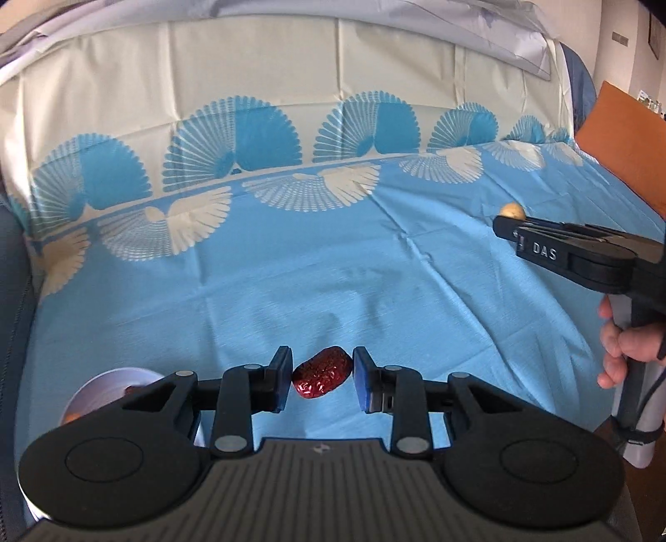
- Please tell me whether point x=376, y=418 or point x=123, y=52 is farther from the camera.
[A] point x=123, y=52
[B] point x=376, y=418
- [A]
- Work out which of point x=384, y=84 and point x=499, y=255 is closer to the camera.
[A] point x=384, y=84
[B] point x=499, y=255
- [B]
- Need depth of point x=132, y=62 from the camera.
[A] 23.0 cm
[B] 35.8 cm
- [B]
